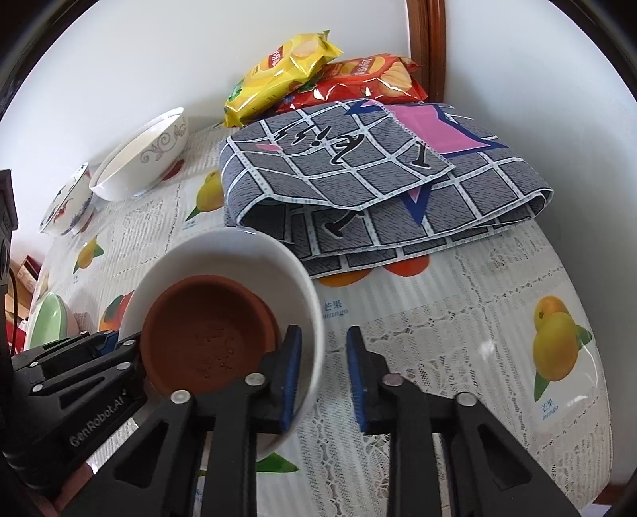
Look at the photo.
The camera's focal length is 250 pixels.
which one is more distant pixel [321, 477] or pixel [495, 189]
pixel [495, 189]
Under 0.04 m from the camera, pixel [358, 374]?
no
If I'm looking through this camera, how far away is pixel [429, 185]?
0.168 m
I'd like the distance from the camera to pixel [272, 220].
0.171 m
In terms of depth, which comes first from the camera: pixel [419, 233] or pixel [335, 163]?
pixel [419, 233]
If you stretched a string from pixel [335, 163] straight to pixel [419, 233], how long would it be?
0.086 m
